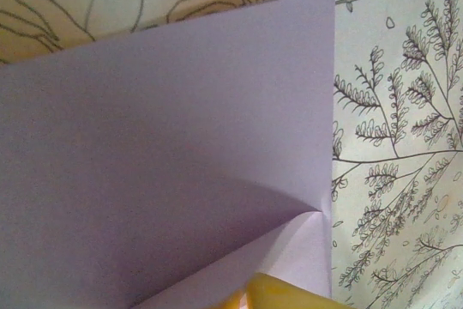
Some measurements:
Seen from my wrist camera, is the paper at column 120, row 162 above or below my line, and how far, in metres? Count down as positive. -0.047
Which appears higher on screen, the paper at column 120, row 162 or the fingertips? the paper at column 120, row 162
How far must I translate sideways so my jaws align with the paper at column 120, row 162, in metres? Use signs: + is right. -0.021
